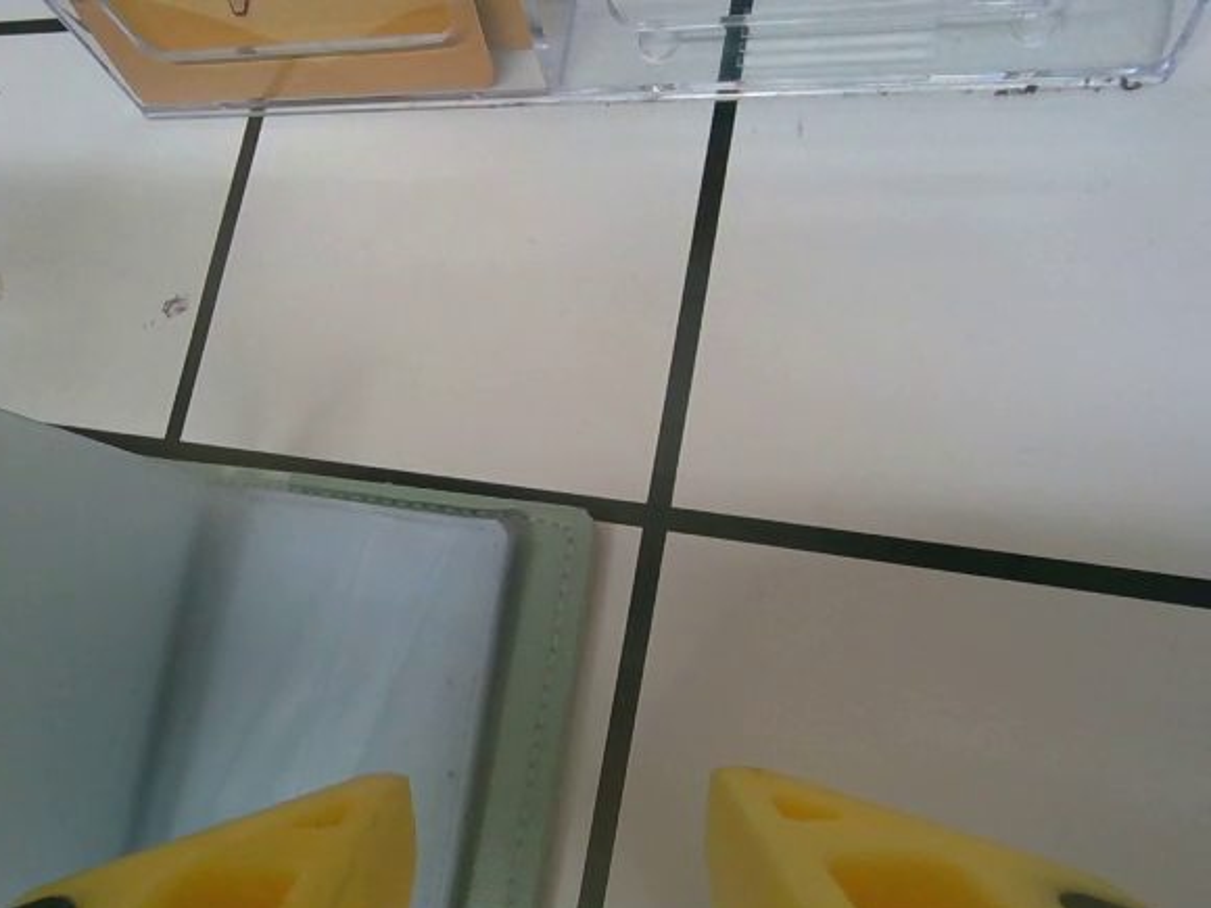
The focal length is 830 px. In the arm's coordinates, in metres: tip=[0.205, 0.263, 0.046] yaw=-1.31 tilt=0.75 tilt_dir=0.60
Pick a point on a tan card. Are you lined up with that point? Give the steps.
Tan card: at (358, 51)
Going straight down, the gripper lands at: (630, 784)
Gap right in the image ~ -0.046 m
Gap up in the image ~ 0.138 m
Image right, in the arm's axes = (cos(yaw), sin(yaw)) = (cos(-1.31), sin(-1.31)) = (0.258, -0.966)
Image up, in the arm's axes = (-sin(yaw), cos(yaw)) = (0.966, 0.258)
Move = gap right * image right + gap up * image up = -0.046 * (0.258, -0.966) + 0.138 * (0.966, 0.258) = (0.121, 0.080) m
New position = tip + move = (0.205, 0.263) + (0.121, 0.080) = (0.326, 0.343) m
Length of the move = sqrt(0.121**2 + 0.080**2) = 0.145 m
Lined up (within 0.02 m)? 0.145 >= 0.02, so no
